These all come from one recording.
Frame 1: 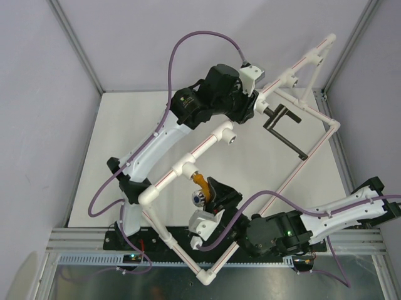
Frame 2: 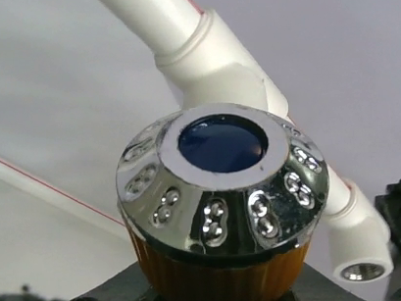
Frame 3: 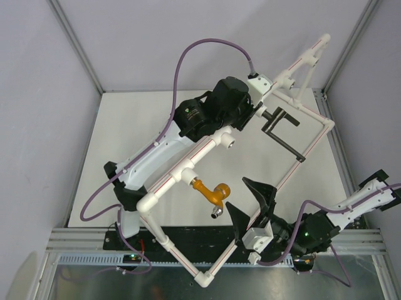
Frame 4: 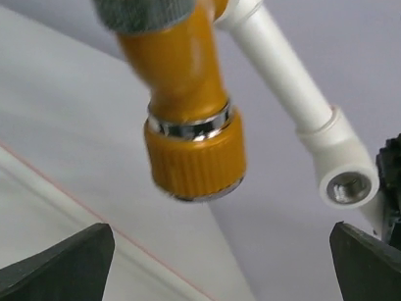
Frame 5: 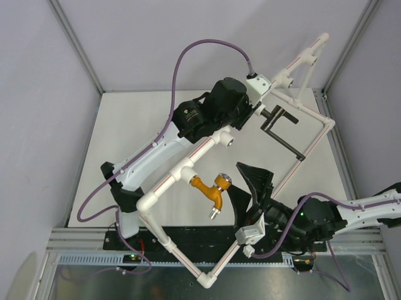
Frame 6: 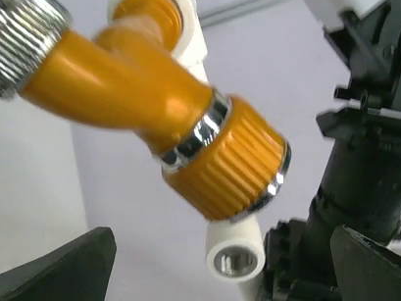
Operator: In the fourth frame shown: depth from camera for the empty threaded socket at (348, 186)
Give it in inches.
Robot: It's roughly 9.9 inches from the lens.
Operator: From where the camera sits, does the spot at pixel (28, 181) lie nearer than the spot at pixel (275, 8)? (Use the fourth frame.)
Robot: yes
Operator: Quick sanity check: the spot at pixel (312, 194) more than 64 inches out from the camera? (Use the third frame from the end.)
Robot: no
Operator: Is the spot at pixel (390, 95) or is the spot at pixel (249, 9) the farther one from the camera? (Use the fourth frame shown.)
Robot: The spot at pixel (390, 95) is the more distant one.
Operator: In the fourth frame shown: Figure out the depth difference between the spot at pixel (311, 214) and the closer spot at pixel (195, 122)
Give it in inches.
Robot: About 26.8 inches.
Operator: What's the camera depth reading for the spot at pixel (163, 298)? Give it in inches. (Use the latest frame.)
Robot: I'd say 31.8 inches.
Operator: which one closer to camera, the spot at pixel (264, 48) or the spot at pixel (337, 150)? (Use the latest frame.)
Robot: The spot at pixel (337, 150) is closer.
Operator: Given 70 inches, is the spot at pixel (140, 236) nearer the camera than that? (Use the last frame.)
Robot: yes
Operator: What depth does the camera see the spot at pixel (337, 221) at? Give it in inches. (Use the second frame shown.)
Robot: Estimated at 9.3 inches.
